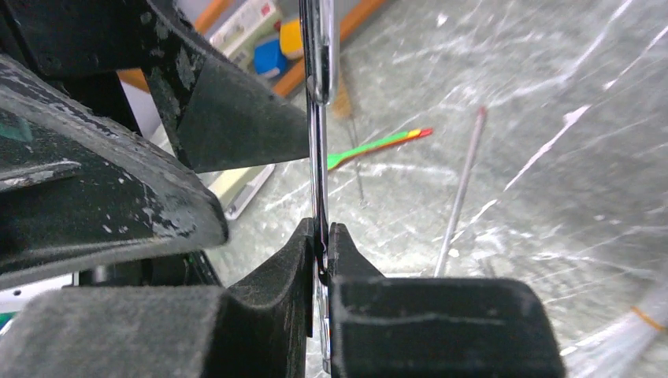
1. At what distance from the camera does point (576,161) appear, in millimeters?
Estimated at 295 mm.
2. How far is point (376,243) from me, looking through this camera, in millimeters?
Roughly 370 mm from the viewpoint.
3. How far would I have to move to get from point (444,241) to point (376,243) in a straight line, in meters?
Best guess: 0.072 m.
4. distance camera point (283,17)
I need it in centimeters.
It's about 46.1 cm away.
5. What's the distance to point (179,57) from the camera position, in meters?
I'd say 0.139 m.
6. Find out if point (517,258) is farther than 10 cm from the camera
Yes
